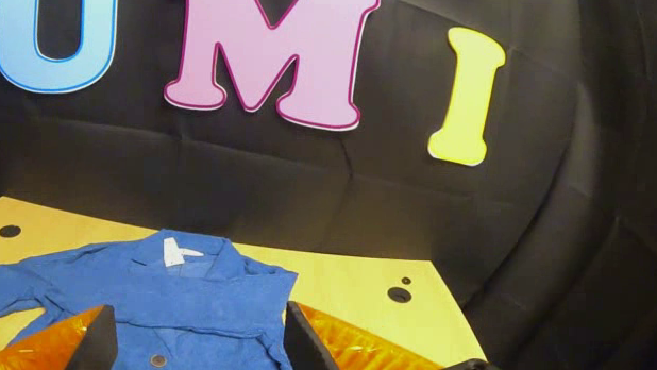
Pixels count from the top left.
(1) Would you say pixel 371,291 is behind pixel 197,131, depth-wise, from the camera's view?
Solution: Yes.
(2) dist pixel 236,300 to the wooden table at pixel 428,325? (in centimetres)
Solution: 38.0 centimeters.
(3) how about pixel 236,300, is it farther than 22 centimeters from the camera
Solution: Yes.
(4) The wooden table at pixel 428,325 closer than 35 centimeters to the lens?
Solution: No.
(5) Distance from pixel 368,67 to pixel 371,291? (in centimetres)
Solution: 48.7 centimeters.
